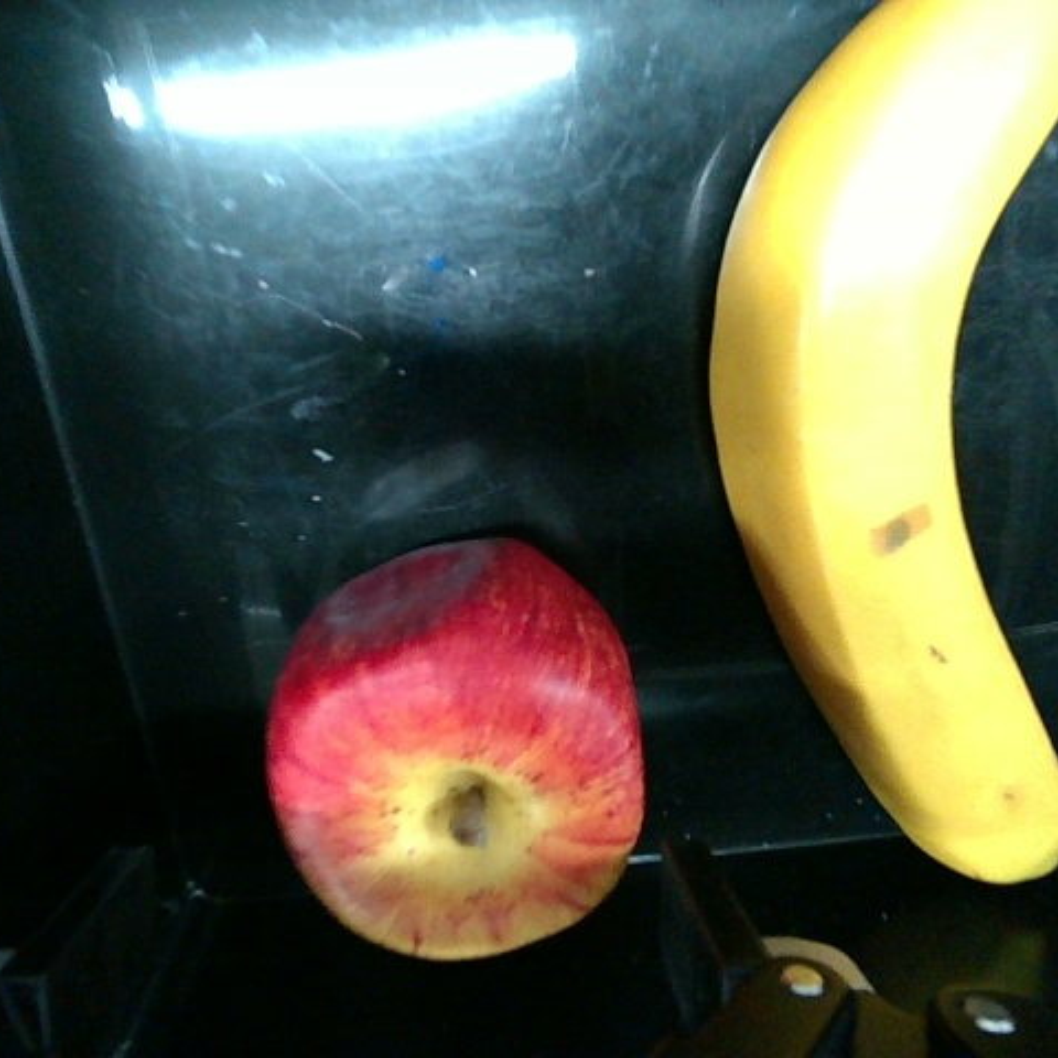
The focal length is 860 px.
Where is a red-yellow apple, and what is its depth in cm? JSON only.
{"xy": [457, 750], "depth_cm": 13.4}
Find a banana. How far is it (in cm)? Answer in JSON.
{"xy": [871, 441], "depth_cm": 14.7}
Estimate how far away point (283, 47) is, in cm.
15.4
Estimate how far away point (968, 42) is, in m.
0.131
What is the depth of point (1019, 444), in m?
0.180
